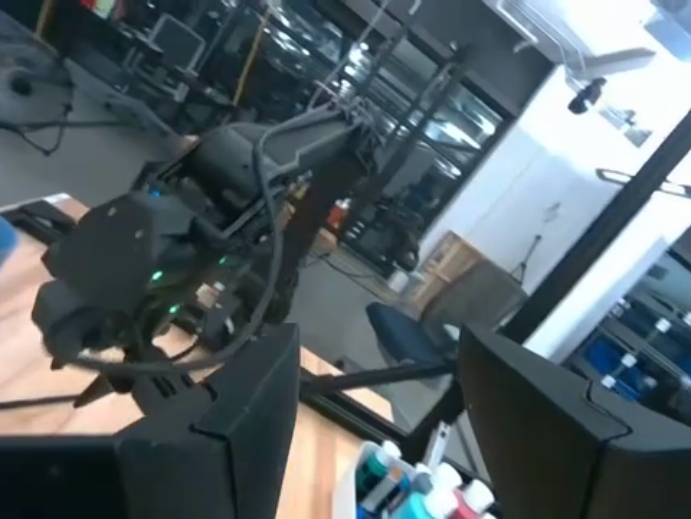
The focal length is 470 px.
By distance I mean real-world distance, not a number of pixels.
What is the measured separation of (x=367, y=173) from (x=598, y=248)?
14.78 inches

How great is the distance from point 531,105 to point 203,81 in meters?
3.02

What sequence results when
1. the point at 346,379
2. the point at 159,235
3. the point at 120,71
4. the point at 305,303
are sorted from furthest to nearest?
the point at 120,71 → the point at 305,303 → the point at 346,379 → the point at 159,235

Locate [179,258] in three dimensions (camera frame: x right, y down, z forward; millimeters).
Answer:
(-109, 0, 306)

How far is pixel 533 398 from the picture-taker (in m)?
0.07

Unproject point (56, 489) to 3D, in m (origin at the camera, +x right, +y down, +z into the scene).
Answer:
(-0.022, 0.017, 0.035)

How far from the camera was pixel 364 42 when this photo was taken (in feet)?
14.32

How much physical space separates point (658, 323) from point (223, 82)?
462.9cm

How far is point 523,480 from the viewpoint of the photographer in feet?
0.25

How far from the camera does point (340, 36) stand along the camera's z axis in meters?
4.34

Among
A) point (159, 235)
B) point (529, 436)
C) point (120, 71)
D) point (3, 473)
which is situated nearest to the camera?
point (3, 473)

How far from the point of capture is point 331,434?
2.457ft

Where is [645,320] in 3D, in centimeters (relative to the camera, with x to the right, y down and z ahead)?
(284.4, 58.0, 438.1)

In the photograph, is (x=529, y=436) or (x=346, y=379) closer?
(x=529, y=436)

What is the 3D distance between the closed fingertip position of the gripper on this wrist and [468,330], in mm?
19

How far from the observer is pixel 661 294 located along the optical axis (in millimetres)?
4461

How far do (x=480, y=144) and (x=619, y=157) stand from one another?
126.6 cm

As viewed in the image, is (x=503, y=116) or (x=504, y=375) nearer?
(x=504, y=375)

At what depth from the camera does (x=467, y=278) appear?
2706 mm

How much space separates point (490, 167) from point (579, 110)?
0.92 m

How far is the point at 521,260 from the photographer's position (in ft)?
14.89

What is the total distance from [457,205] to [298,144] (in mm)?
4334

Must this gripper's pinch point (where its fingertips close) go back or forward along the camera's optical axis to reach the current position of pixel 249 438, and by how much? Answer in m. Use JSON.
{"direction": "back", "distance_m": 0.045}

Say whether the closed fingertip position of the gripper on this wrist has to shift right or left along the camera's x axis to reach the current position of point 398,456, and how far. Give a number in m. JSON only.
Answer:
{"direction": "right", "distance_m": 0.059}

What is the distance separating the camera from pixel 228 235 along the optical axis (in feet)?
1.11

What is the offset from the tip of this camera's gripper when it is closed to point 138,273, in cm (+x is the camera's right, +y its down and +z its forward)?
(-13.7, -1.2, 17.7)

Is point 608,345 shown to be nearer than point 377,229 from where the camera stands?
No
